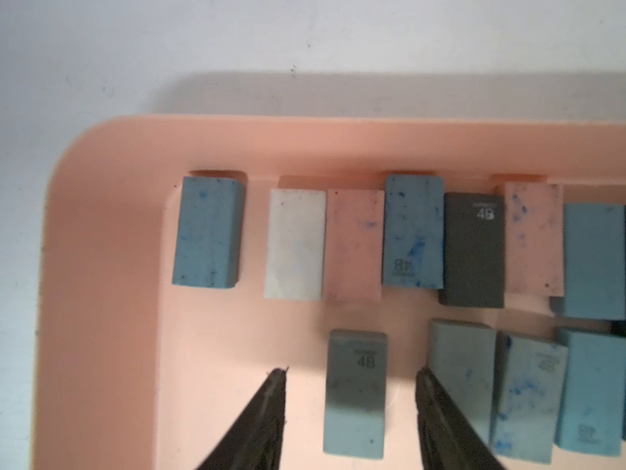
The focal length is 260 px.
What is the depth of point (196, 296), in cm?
12.1
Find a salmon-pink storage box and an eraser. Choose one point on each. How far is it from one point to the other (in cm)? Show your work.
Salmon-pink storage box: pixel (159, 356), depth ≈ 12.1 cm
Eraser: pixel (211, 212), depth ≈ 11.3 cm
Difference in the image plane ≈ 6.7 cm
Depth difference = 12.1 − 11.3 = 0.8 cm
Straight-line distance = √(difference in the image plane² + depth difference²) = √(6.7² + 0.8²) = 6.7 cm
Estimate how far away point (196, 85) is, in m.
0.127
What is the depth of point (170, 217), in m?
0.123
